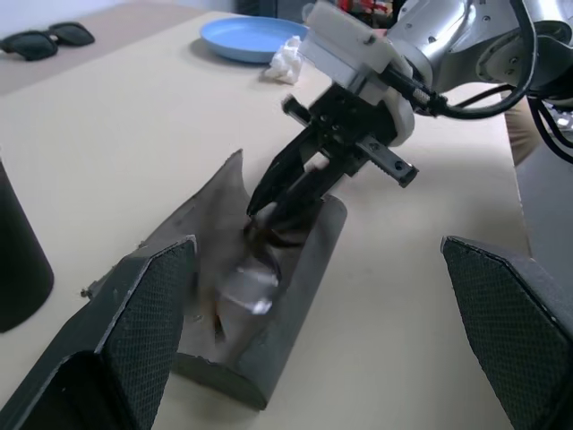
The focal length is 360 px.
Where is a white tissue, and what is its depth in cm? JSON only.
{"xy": [287, 60], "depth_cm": 48.6}
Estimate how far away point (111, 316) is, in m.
0.06
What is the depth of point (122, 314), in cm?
6.2
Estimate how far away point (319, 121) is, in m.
0.24
